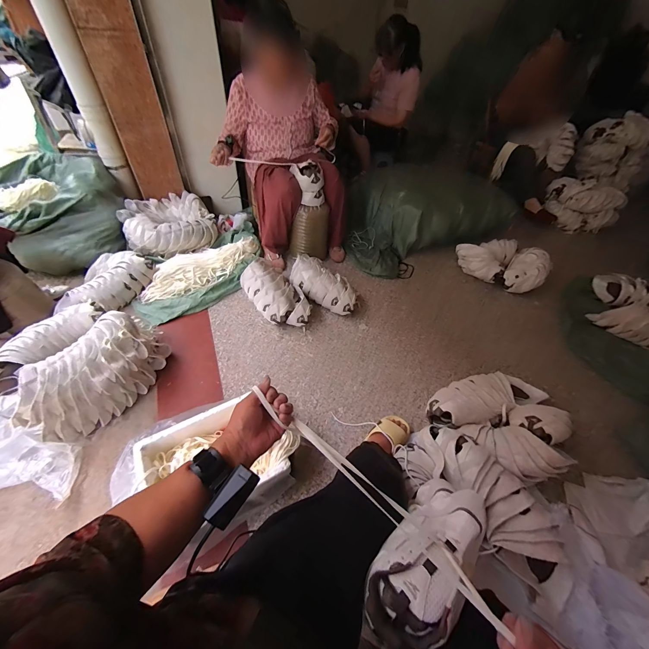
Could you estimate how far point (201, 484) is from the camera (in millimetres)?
367

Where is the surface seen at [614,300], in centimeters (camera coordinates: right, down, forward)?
(145.0, -11.7, 144.3)

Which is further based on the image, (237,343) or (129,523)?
(237,343)

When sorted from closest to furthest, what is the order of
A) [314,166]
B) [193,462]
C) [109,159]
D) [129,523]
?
[129,523] → [193,462] → [314,166] → [109,159]

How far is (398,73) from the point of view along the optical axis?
184.9 centimetres

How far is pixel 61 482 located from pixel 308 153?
158.9 cm

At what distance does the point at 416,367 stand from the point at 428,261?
2.430ft

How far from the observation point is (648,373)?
3.826 ft

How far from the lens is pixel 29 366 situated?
2.783ft

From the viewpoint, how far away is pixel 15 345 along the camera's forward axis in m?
0.898

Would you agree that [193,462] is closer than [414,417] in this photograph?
Yes

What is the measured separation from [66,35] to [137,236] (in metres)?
0.738

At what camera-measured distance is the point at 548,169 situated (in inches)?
79.53

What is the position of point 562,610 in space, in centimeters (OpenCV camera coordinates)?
(53.5, 64.3, 65.0)

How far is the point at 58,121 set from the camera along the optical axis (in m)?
1.733

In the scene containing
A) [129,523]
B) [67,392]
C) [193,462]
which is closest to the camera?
[129,523]

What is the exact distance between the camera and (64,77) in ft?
3.991

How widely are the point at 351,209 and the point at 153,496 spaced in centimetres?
174.7

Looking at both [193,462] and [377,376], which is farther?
[377,376]

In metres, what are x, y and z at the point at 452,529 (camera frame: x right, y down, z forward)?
(0.190, 0.304, 0.428)

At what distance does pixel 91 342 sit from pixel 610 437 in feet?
5.661

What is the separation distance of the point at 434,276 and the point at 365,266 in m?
0.376

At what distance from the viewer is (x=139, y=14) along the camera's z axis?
109.9 cm
